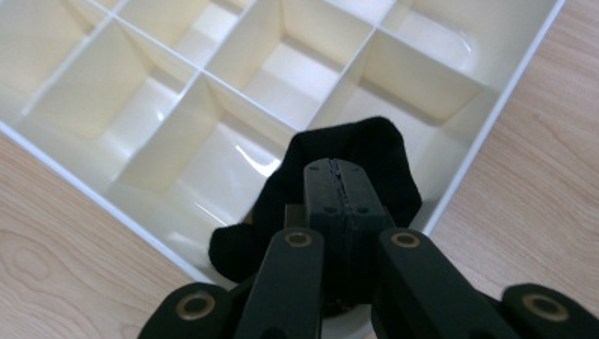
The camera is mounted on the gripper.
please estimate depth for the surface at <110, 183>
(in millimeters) 141 millimeters
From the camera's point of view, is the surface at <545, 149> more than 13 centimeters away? yep
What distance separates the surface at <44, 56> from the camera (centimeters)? 20.0 centimeters
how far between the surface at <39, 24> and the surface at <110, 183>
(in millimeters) 122 millimeters
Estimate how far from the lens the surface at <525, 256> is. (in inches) 6.8 inches
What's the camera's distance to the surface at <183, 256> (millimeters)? 108 millimeters
